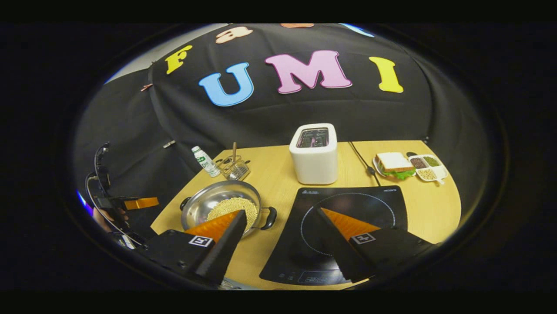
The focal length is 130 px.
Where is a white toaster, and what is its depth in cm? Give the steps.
Position in the image: (315, 154)
Edges: (290, 154), (337, 153)
Apparent span = sqrt((337 - 290)**2 + (154 - 153)**2) = 47 px
Actual span ~ 12.2 cm
Distance = focal length * actual span / apparent span = 130 * 12.2 / 47 = 33.7 cm
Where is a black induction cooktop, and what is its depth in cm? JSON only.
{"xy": [348, 205], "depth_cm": 25.5}
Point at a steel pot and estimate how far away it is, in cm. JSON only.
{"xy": [205, 203], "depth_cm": 40.7}
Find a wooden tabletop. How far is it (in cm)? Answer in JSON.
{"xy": [255, 256], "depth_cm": 25.6}
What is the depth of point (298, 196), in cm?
33.9
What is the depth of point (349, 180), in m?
0.378
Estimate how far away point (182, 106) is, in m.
0.620
